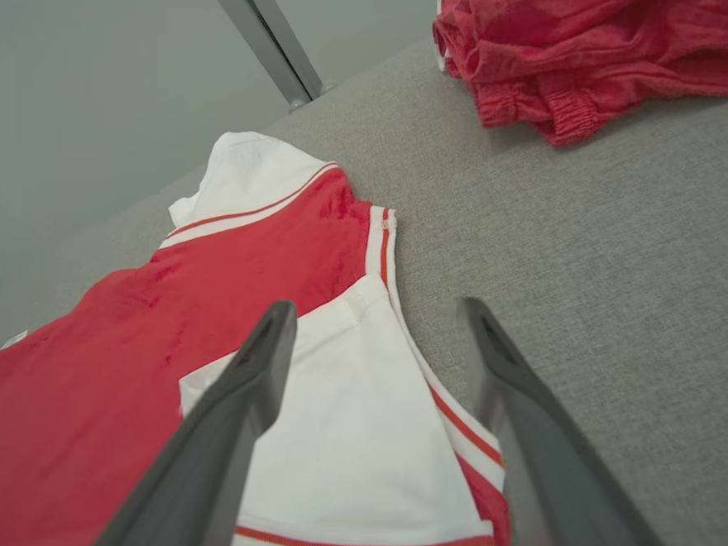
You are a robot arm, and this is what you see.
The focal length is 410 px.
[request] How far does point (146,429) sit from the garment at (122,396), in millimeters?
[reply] The 3D distance between the garment at (122,396) and point (146,429) comes to 40mm.
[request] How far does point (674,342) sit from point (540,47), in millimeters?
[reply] The 3D distance between point (540,47) and point (674,342) comes to 148mm.
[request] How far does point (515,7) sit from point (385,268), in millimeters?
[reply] The 3D distance between point (385,268) and point (515,7) comes to 138mm.
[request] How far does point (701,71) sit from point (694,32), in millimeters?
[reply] The 3D distance between point (694,32) and point (701,71) comes to 22mm.
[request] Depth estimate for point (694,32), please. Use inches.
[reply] From the lens, point (694,32) is about 6.8in away.
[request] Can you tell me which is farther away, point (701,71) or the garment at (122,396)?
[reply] Seen from the camera, of point (701,71) and the garment at (122,396) the further one is the garment at (122,396).
